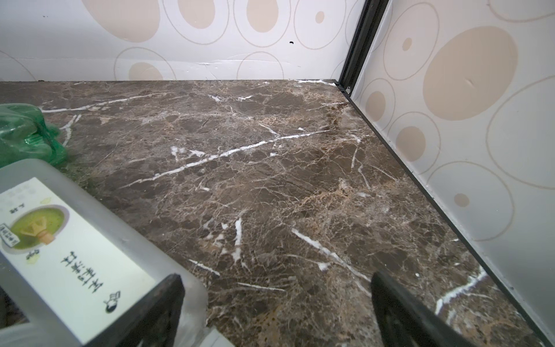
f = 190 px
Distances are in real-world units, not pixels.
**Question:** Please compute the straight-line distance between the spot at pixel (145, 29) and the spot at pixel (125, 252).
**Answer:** 371 mm

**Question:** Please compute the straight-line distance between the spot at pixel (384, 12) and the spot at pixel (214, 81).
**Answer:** 339 mm

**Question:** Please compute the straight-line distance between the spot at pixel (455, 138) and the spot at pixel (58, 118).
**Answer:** 542 mm

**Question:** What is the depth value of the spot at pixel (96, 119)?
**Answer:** 264 mm

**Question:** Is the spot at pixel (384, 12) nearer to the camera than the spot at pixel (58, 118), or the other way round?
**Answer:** the spot at pixel (58, 118)

